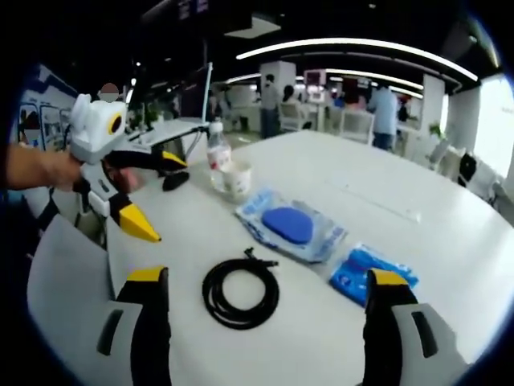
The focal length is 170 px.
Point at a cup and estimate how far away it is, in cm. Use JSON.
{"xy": [236, 180], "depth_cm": 36.4}
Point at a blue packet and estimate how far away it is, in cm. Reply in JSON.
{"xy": [348, 279], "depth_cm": 20.8}
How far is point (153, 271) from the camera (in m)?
0.080
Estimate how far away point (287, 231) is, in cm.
30.4
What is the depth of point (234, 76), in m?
4.352
